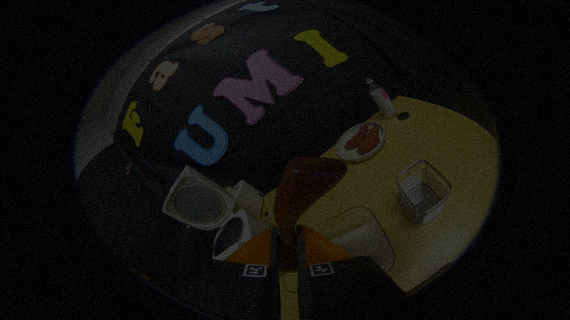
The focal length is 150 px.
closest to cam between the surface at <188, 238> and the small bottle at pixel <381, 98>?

The small bottle at pixel <381, 98>.

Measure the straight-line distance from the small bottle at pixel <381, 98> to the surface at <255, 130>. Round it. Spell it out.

Sixty centimetres.

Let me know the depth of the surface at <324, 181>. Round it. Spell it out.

Nine centimetres.

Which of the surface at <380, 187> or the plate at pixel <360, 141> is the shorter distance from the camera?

The surface at <380, 187>.

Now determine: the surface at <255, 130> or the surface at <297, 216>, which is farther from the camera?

The surface at <255, 130>.

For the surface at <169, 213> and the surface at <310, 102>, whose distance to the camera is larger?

The surface at <310, 102>.

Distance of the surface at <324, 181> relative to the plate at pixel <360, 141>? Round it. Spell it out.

Forty-six centimetres.

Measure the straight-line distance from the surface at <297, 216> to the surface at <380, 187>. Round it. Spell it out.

Thirty-one centimetres.

